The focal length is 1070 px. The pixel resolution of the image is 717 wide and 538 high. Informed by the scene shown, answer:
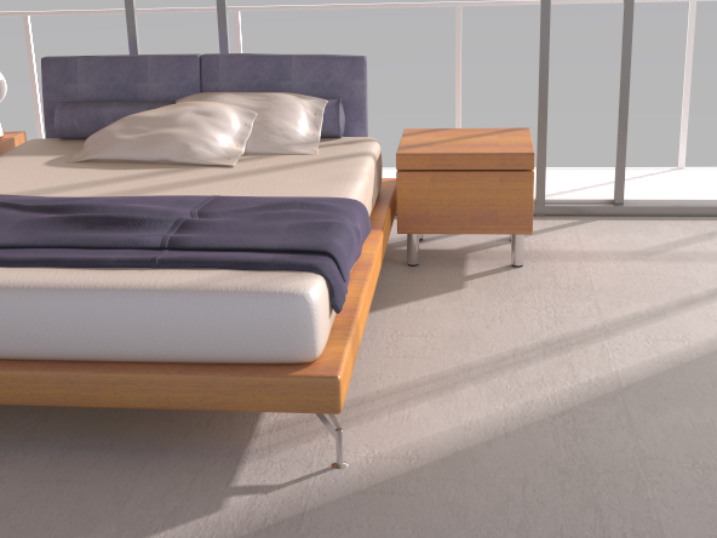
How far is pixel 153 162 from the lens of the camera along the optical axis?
4857 mm

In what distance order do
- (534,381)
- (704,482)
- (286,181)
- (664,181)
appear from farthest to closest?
(664,181)
(286,181)
(534,381)
(704,482)

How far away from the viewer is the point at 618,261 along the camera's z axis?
5.14 metres

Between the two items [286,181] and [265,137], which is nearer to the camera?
[286,181]

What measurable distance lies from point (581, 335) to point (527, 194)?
0.87m

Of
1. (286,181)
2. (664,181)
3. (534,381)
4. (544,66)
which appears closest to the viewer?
(534,381)

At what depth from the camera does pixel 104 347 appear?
11.0 feet

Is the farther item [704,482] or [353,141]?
[353,141]

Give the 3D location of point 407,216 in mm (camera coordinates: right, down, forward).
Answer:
(228, -246, 5012)

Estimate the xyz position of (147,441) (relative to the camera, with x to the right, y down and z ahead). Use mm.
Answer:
(-697, 569, 3535)

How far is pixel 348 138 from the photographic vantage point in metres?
5.23

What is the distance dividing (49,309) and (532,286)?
231 cm

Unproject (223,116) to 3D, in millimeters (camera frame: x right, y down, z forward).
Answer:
(-627, -705, 4966)

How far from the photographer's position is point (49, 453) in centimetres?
347

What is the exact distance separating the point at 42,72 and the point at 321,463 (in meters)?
3.06

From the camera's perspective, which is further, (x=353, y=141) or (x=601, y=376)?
(x=353, y=141)

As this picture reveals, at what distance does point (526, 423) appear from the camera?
141 inches

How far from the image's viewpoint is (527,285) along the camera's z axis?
15.9 feet

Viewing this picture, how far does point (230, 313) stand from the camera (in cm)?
326

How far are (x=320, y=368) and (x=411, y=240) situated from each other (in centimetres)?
189

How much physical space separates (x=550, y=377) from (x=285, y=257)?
113 centimetres

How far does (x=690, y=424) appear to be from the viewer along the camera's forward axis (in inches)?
140

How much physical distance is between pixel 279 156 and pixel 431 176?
0.71 meters
